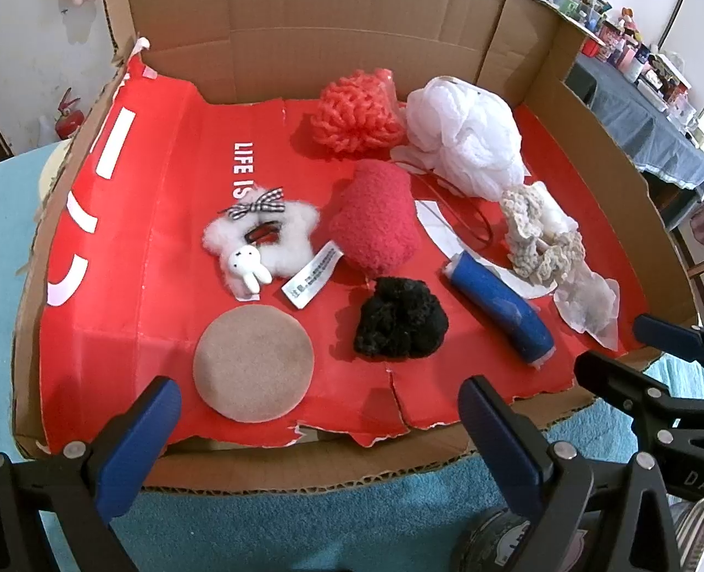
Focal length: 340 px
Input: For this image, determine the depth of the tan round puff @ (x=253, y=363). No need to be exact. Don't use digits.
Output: one hundred thirty-nine millimetres
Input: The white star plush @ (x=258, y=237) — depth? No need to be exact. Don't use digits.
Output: one hundred sixty-five millimetres
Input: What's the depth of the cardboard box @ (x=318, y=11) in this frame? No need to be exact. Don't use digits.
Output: one hundred seventy-nine millimetres
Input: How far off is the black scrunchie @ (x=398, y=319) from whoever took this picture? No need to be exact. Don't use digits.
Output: one hundred forty-two millimetres
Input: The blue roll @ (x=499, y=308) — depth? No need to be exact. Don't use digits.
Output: one hundred sixty-eight millimetres
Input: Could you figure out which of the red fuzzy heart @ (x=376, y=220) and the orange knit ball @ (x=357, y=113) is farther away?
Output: the orange knit ball
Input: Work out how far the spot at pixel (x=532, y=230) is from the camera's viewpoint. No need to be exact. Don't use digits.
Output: one hundred seventy-one millimetres
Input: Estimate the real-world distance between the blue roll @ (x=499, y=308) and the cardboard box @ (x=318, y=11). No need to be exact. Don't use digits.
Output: two hundred twenty-seven millimetres
